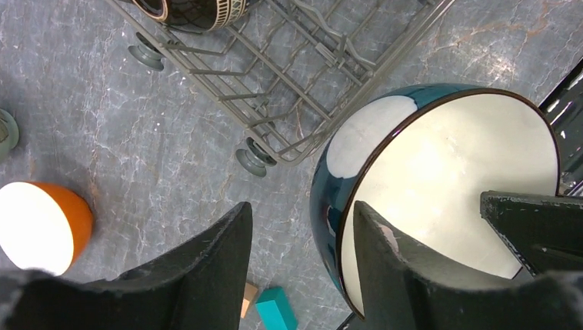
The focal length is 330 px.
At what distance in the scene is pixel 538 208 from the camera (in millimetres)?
146

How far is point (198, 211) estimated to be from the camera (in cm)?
38.1

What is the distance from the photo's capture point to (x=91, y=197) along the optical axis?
1.396ft

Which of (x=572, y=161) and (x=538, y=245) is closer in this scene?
(x=538, y=245)

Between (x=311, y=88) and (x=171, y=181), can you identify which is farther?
(x=171, y=181)

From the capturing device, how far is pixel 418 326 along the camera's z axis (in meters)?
0.060

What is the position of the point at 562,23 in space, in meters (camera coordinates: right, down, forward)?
(0.207, -0.108, 0.242)

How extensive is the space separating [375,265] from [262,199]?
10.40 inches

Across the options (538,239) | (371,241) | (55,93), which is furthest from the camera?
(55,93)

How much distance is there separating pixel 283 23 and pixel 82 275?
0.424 metres

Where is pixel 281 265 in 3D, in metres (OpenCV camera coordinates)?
(-0.011, 0.110, 0.365)

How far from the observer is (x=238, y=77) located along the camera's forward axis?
0.332m

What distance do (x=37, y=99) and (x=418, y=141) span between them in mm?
455

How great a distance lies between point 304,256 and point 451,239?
199 mm

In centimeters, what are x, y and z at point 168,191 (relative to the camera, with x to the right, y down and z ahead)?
(-14.1, 3.1, 38.8)

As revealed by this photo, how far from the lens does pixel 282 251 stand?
360 mm

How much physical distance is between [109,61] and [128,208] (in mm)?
171

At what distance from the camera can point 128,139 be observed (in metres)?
0.388

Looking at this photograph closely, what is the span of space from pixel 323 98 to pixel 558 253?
21.7 cm

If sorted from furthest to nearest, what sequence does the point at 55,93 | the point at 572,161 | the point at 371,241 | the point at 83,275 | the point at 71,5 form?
the point at 83,275
the point at 55,93
the point at 71,5
the point at 572,161
the point at 371,241

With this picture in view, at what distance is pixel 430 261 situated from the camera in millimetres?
79

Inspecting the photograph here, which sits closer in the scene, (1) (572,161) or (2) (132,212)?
(1) (572,161)

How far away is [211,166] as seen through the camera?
1.190 feet
